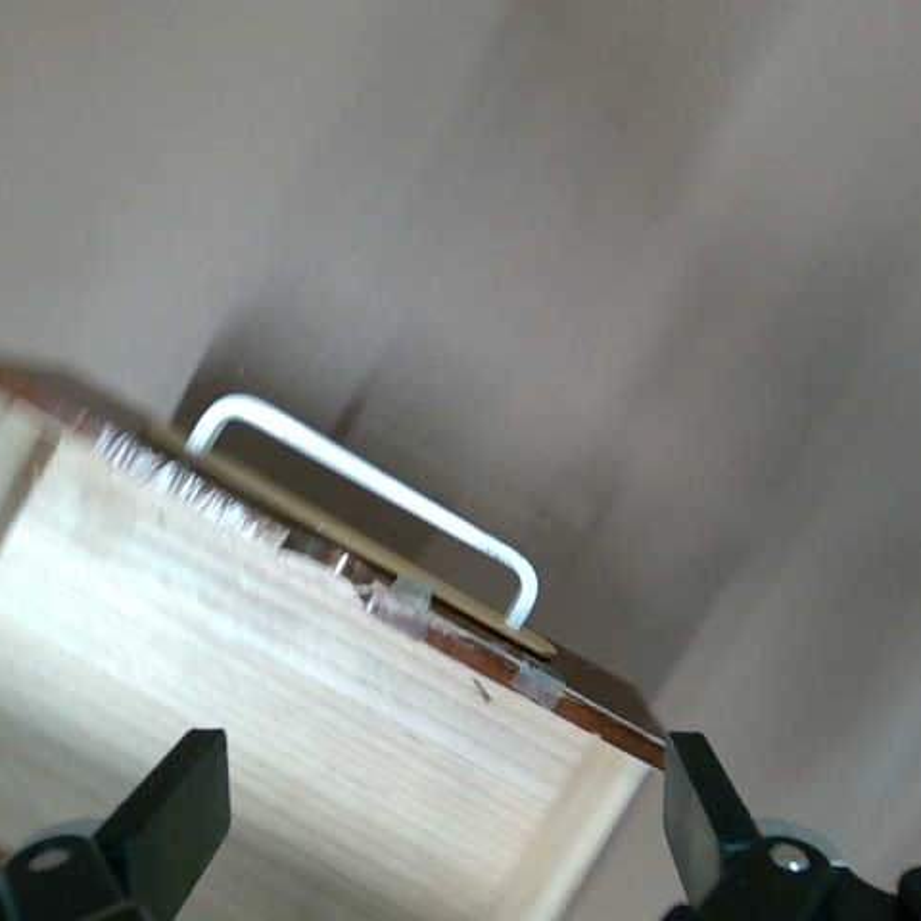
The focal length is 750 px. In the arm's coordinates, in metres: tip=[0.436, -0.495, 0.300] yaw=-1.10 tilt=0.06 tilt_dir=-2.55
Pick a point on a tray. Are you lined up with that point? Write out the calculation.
Tray: pixel (259, 653)
Going straight down, the gripper lands at: (475, 495)
Offset right in the image: about -0.104 m
Offset up in the image: about -0.055 m
Image right, in the arm's axes = (cos(yaw), sin(yaw)) = (cos(-1.10), sin(-1.10)) = (0.454, -0.891)
Image up, in the arm's axes = (-sin(yaw), cos(yaw)) = (0.891, 0.454)
Move = offset right * image right + offset up * image up = -0.104 * (0.454, -0.891) + (-0.055) * (0.891, 0.454) = (-0.096, 0.068) m
Goal = tip + move = (0.436, -0.495) + (-0.096, 0.068) = (0.340, -0.427) m
Length of the move = sqrt((-0.096)^2 + 0.068^2) = 0.118 m
Lined up (within 0.02 m)? 0.118 >= 0.02, so no
